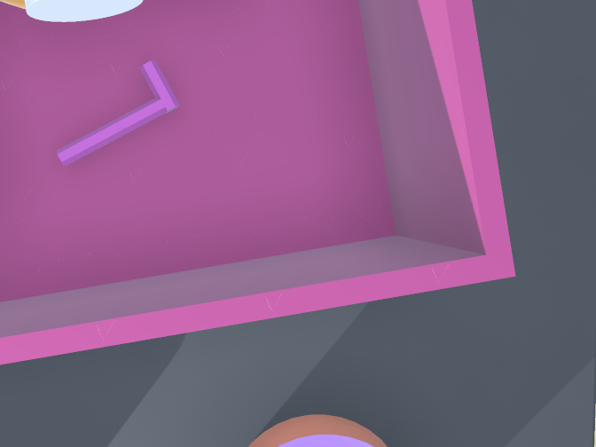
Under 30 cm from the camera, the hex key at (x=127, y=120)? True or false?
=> False.
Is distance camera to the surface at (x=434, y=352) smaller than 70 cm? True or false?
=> True.
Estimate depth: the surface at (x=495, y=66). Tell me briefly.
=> Seen from the camera, the surface at (x=495, y=66) lies at a depth of 46.6 cm.
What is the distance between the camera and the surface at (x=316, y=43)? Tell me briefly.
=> The distance between the lens and the surface at (x=316, y=43) is 45.8 cm.
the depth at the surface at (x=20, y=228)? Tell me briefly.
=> The estimated depth of the surface at (x=20, y=228) from the camera is 45.1 cm.
